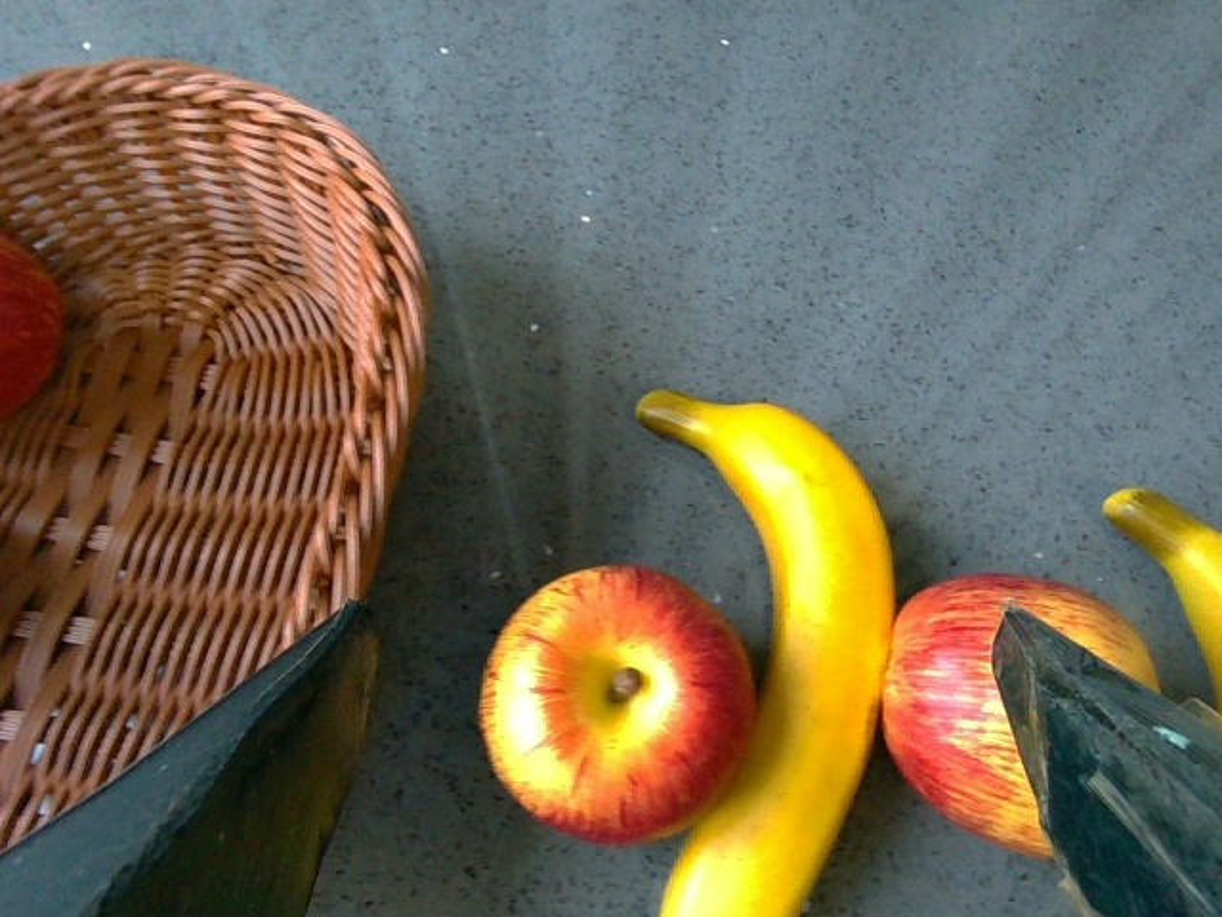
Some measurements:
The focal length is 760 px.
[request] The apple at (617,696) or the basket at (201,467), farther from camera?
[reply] My answer is the basket.
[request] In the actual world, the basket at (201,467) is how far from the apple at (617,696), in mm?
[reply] Estimated: 167 mm.
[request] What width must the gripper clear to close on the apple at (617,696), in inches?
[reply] About 2.7 in.
